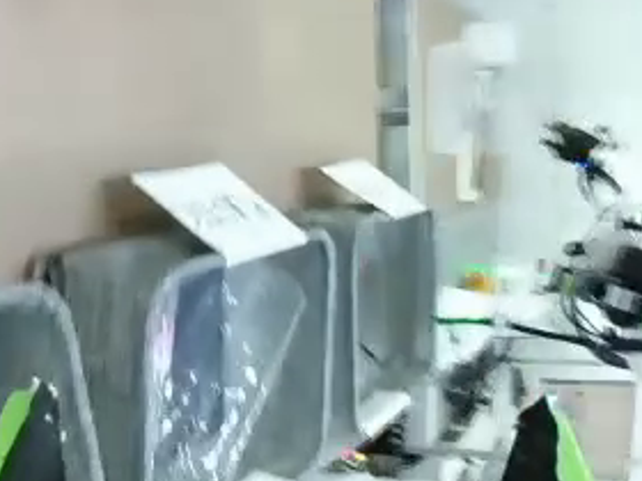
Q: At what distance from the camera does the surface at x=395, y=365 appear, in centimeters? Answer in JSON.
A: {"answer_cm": 104.8}
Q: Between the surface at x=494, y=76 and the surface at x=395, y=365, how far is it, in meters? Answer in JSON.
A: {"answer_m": 1.720}
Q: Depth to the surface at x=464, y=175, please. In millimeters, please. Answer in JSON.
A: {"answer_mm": 2327}
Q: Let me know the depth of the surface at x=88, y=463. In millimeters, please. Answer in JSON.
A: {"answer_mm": 414}
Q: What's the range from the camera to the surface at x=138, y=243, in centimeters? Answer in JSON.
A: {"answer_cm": 55.9}
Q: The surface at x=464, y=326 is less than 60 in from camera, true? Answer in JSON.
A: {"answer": false}
